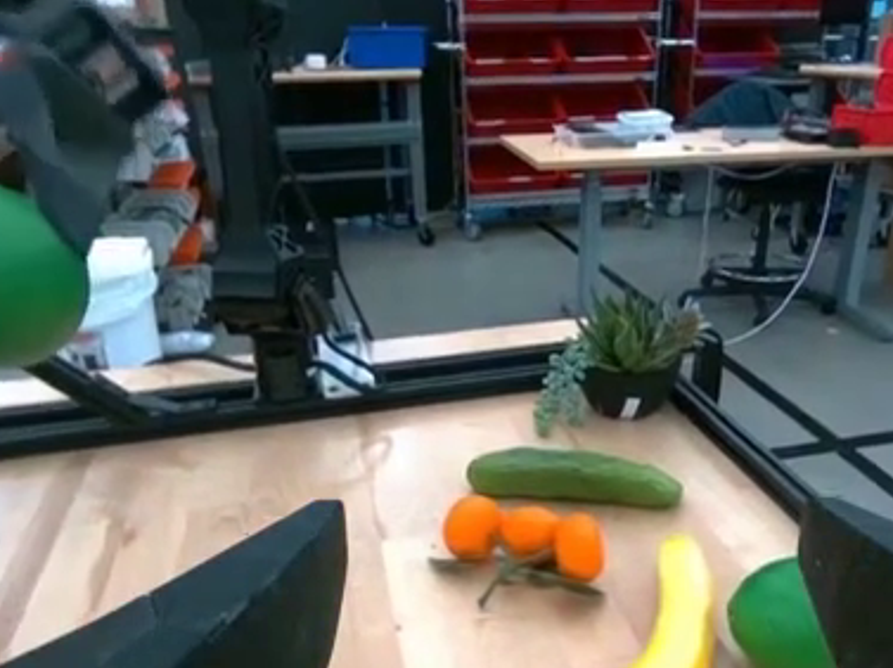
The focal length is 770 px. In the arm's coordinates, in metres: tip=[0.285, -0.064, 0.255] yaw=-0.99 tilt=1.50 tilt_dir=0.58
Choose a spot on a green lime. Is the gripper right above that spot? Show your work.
Green lime: pixel (771, 614)
Where the gripper would land: below the picture
Gap right in the picture ≈ 0.130 m
Gap up in the picture ≈ 0.232 m
Picture right, in the arm's axes = (cos(yaw), sin(yaw)) = (cos(-0.99), sin(-0.99)) = (0.549, -0.836)
Picture up, in the arm's axes = (-sin(yaw), cos(yaw)) = (0.836, 0.549)
Move = gap right × picture right + gap up × picture up = 0.130 × (0.549, -0.836) + 0.232 × (0.836, 0.549) = (0.265, 0.019) m
Goal = tip + move = (0.285, -0.064) + (0.265, 0.019) = (0.550, -0.045) m
Distance to move = √(0.265² + 0.019²) = 0.266 m
Lined up (within 0.02 m)? 0.266 ≥ 0.02, so no
